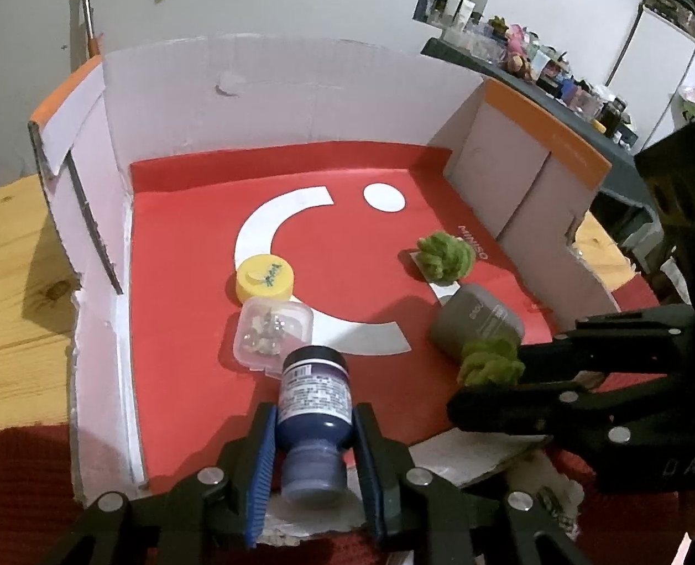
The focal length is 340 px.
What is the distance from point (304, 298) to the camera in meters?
0.18

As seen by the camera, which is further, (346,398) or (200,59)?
(200,59)

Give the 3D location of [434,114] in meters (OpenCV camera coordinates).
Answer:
(0.073, -0.137, 0.246)

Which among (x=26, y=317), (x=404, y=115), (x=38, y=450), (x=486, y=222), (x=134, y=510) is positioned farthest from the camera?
(x=486, y=222)

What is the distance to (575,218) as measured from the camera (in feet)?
0.62

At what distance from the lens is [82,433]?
0.07 meters

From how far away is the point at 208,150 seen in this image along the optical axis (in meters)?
0.20

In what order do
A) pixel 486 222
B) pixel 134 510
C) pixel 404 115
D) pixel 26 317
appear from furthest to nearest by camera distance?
pixel 486 222, pixel 404 115, pixel 26 317, pixel 134 510

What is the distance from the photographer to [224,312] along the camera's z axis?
0.528 feet

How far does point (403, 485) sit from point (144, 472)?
10.3 centimetres

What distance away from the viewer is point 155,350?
13.9cm

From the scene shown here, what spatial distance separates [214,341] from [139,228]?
10.0cm

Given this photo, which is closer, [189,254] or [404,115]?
[189,254]

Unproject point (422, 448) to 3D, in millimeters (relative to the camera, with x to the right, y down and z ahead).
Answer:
(34, 69, 130)

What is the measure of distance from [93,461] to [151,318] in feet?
0.29

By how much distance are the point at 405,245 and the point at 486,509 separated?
0.18 metres

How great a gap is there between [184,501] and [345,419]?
0.06m

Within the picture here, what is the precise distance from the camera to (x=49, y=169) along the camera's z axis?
7.3cm

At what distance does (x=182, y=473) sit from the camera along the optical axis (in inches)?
4.17

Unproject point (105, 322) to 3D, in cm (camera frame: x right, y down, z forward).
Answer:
(-11.0, 1.5, 12.6)

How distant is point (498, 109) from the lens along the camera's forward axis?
9.00 inches

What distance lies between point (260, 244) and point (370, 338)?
8.4cm
